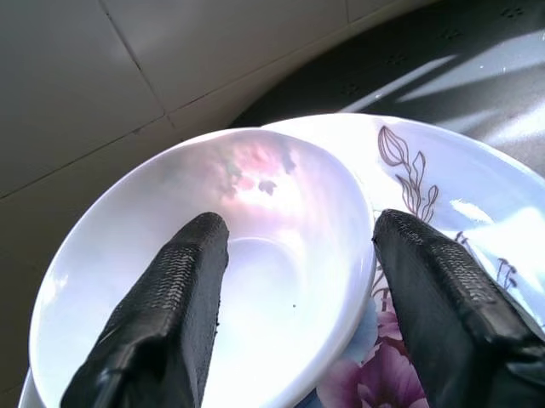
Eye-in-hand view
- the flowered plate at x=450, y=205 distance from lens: 5.7 inches
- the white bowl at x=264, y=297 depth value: 6.2 inches
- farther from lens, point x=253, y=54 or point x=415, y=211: point x=253, y=54
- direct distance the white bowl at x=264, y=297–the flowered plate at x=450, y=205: 3.6 inches
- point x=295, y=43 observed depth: 13.0 inches
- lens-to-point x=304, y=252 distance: 6.3 inches
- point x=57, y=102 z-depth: 10.6 inches
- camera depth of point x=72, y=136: 11.4 inches
